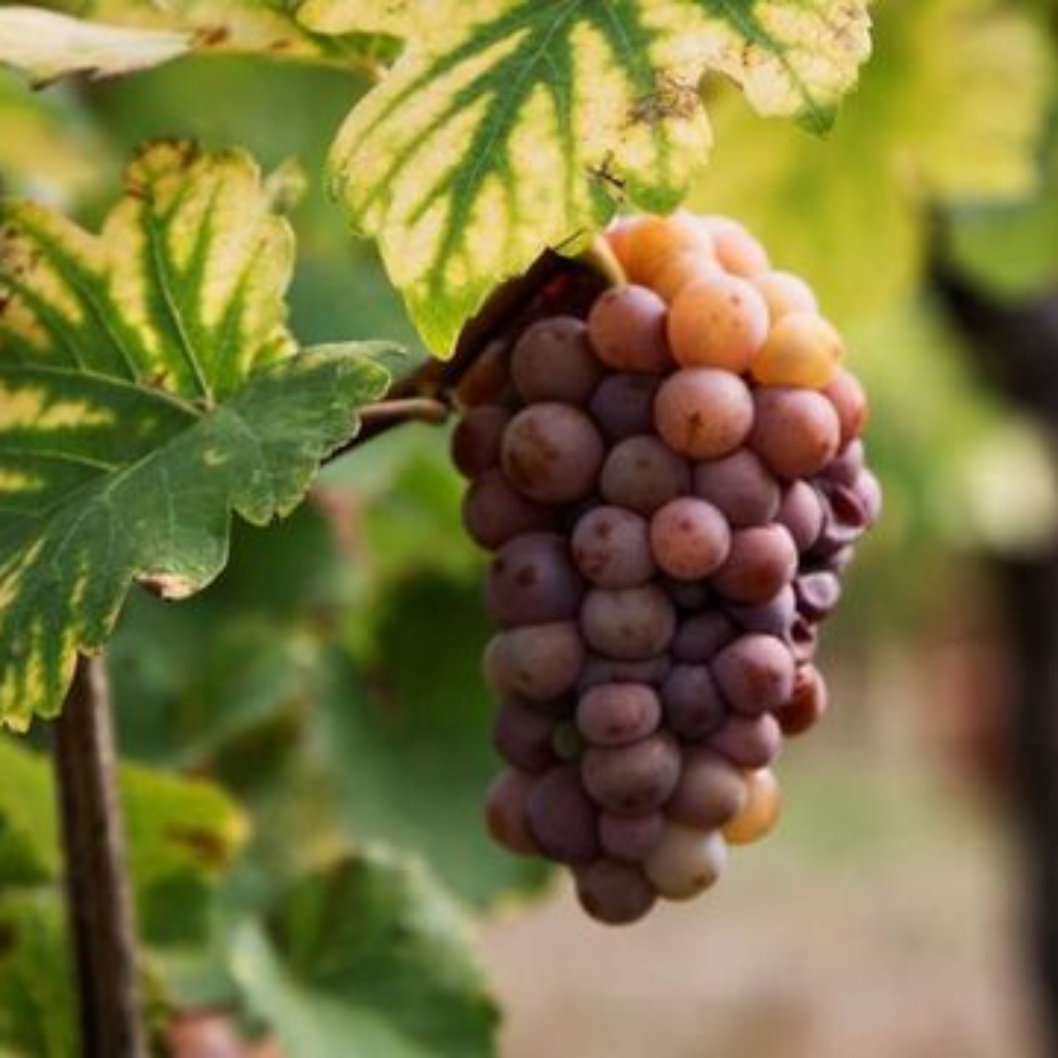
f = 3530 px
How much jaw opening does the grape located at <656, 553> require? Give it in cm. Tell me briefly. -> Probably around 6.7 cm.
how long the grape located at <656, 553> in real life
Give it in cm. Tell me briefly. -> Looks like 12.5 cm.
Find the distance between the grape leaf located at <101, 424> and the grape located at <656, 553>. Give it in cm. Tell me briefly. -> They're about 10.0 cm apart.
